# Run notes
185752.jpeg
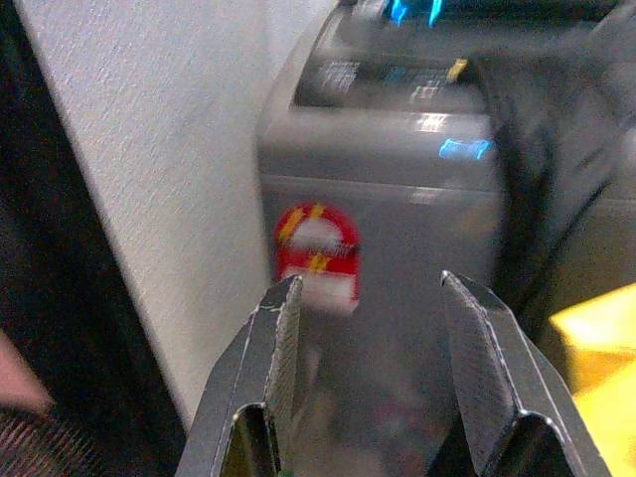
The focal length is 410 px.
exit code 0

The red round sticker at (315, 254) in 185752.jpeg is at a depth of 37 cm.
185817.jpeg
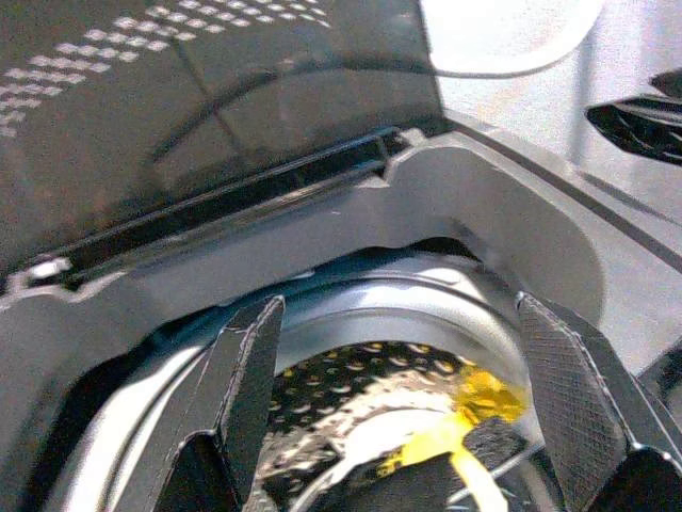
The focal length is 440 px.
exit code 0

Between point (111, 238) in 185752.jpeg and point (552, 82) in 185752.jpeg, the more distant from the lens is point (111, 238) in 185752.jpeg.
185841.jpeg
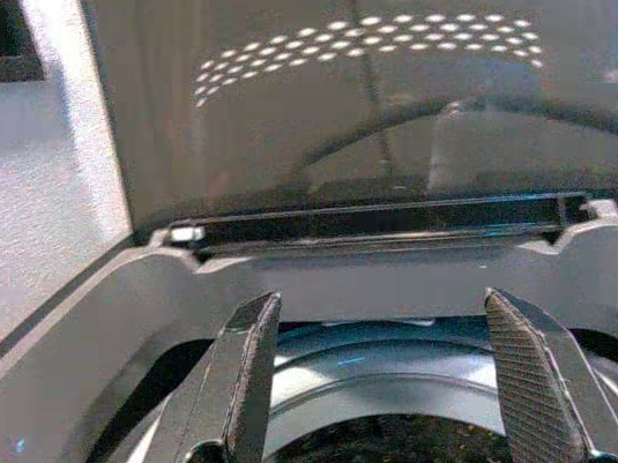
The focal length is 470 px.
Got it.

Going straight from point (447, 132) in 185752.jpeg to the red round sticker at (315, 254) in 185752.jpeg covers 16 cm.
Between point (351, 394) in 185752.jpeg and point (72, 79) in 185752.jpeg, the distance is 43 cm.
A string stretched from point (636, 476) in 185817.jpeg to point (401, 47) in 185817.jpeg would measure 37 cm.
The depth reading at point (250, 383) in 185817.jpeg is 8 cm.
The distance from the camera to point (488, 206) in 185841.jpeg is 37 cm.
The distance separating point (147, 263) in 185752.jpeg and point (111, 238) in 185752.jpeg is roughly 7 cm.
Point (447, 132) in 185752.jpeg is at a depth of 30 cm.
